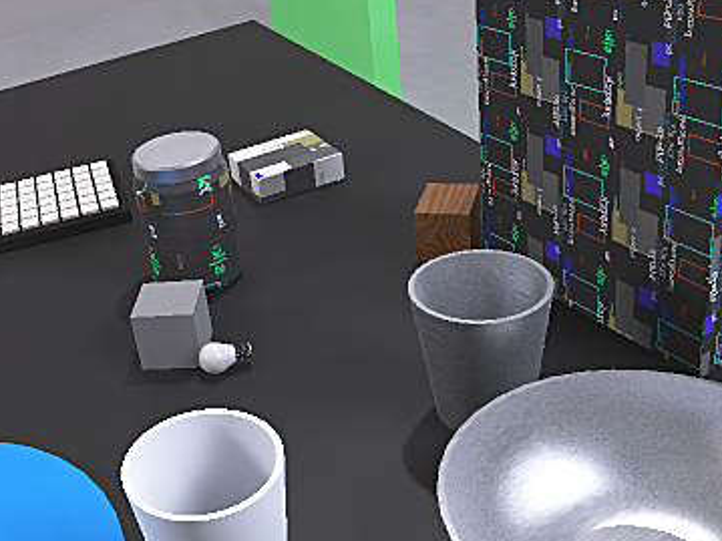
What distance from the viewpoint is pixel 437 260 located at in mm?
614

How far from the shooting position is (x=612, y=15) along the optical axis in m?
0.59

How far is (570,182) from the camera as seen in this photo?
67.4cm

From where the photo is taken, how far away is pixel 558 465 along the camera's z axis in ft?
1.83

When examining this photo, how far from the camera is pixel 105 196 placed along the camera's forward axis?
0.91m

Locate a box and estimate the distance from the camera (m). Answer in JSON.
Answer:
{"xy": [286, 165], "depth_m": 0.904}

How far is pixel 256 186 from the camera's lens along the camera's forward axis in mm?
895

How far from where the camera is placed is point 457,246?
772mm

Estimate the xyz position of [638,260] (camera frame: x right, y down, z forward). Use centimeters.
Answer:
(16.5, -0.6, 65.1)

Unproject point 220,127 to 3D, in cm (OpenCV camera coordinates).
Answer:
(-15.3, -15.6, 107.1)

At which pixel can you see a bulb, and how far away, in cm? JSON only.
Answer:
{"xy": [222, 356], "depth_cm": 67.1}

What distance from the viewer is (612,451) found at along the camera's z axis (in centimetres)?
56.2

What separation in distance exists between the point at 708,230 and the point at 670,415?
11.0 cm
